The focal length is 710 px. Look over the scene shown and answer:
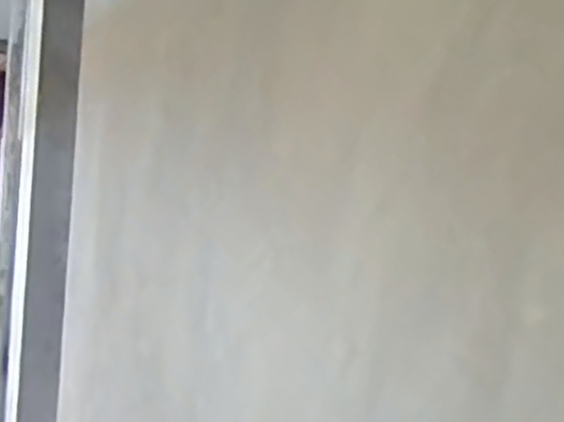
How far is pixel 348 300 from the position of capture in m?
0.335

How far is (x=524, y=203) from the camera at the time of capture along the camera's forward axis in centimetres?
24.1

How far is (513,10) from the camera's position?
0.821ft

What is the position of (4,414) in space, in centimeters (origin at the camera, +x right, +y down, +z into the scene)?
(-70.7, 52.0, 176.4)

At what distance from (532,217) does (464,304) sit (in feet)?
0.141

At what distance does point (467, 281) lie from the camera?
26.1 cm

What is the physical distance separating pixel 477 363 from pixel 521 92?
9.5 centimetres

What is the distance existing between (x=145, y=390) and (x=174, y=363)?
9.0 cm

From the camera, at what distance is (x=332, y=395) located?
34.7 centimetres

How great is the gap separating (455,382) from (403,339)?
3.4 centimetres

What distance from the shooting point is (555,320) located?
0.227 m

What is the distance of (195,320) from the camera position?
1.729 feet

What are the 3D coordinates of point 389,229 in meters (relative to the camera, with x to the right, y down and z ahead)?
(0.045, 0.008, 0.306)

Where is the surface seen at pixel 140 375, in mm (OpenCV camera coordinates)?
(-133, 154, 656)

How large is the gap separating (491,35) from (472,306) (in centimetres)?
9.7

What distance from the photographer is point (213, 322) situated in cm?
49.0

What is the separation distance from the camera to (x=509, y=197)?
9.69 inches
